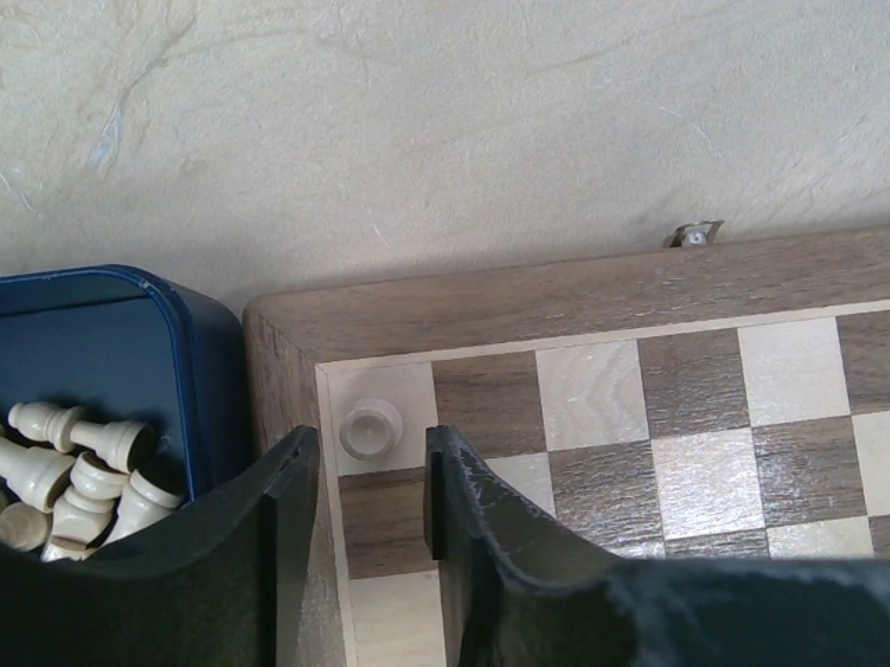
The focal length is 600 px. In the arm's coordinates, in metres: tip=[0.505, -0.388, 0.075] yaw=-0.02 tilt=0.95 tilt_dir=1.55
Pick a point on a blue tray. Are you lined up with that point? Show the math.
Blue tray: at (96, 336)
Spot straight below the gripper: (383, 436)
Gap right in the image ≈ -0.096 m
Gap up in the image ≈ 0.031 m
Image right, in the arm's axes = (cos(yaw), sin(yaw)) = (cos(-0.02), sin(-0.02)) = (1.000, -0.020)
Image up, in the arm's axes = (-sin(yaw), cos(yaw)) = (0.020, 1.000)
Move = gap right × image right + gap up × image up = -0.096 × (1.000, -0.020) + 0.031 × (0.020, 1.000) = (-0.095, 0.033) m
New position = tip + move = (0.505, -0.388) + (-0.095, 0.033) = (0.410, -0.355) m
Distance to move = √((-0.095)² + 0.033²) = 0.101 m
Lined up (within 0.02 m)? 0.101 ≥ 0.02, so no
